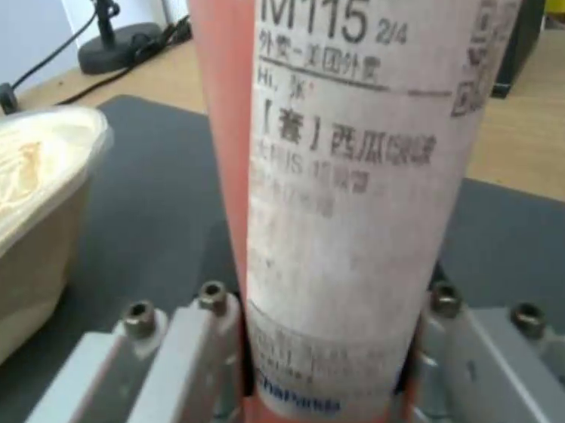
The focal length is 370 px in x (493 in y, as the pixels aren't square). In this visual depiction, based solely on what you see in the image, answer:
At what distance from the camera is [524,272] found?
0.18 metres

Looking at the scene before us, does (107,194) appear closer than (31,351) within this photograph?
No

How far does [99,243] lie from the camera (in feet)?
0.85

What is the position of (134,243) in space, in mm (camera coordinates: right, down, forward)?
(-103, 17, 254)

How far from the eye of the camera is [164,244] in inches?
9.72

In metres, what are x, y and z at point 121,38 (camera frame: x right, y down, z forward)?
(-0.266, -0.215, 0.601)

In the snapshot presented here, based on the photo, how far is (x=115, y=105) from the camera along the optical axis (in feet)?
1.48

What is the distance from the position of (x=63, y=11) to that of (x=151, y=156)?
2.936 ft

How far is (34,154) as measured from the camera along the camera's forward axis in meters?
0.24

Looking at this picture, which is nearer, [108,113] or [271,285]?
[271,285]

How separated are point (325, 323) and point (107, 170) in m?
0.32

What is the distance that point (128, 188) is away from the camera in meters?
0.30

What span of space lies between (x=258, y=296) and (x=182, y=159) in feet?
0.88

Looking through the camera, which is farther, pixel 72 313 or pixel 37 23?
pixel 37 23

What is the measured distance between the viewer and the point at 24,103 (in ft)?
1.78

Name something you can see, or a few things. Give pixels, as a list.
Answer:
- labelled cup (358,175)

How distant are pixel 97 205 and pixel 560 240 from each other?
0.31m

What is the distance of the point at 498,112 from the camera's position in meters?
0.30
